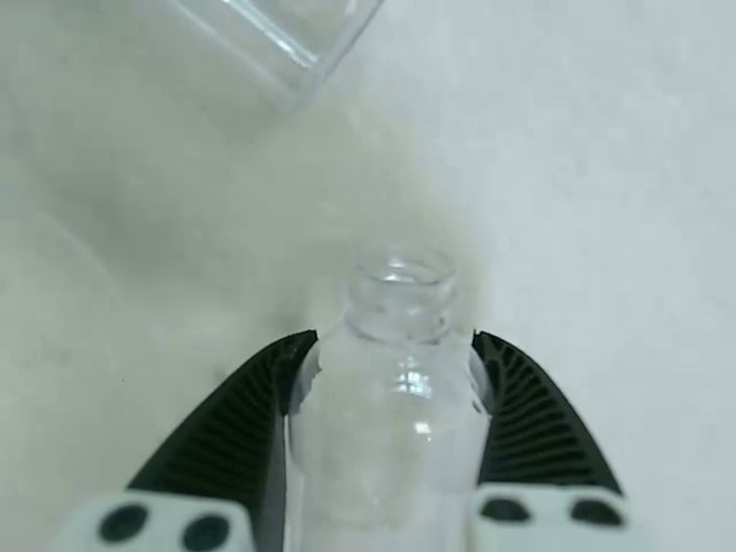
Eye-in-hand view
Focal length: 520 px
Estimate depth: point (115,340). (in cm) 12.9 cm
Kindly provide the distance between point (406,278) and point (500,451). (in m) 0.044 m
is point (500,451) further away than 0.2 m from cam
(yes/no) No
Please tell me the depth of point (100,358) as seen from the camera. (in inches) 5.2 in
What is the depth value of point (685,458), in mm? 139 mm
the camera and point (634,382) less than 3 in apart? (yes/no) No
